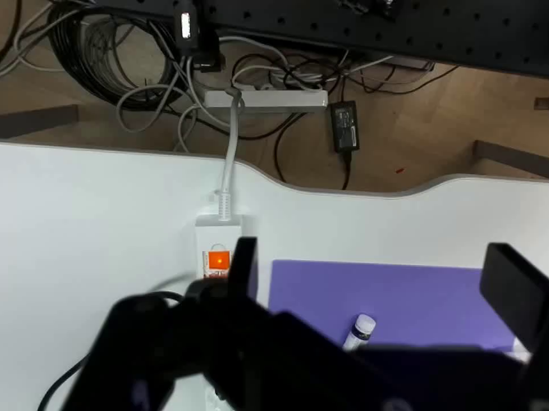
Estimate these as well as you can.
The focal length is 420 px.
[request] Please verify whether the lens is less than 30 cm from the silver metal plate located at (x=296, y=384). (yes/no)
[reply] not in frame
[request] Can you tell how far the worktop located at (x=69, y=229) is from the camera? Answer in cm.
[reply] 46.0
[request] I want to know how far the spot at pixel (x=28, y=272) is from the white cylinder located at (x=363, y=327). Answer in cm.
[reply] 38.1
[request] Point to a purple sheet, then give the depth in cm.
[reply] (x=429, y=296), 50.6 cm
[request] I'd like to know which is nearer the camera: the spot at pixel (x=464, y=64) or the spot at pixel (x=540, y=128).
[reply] spot at pixel (x=464, y=64)
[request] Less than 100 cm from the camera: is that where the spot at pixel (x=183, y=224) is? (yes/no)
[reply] yes
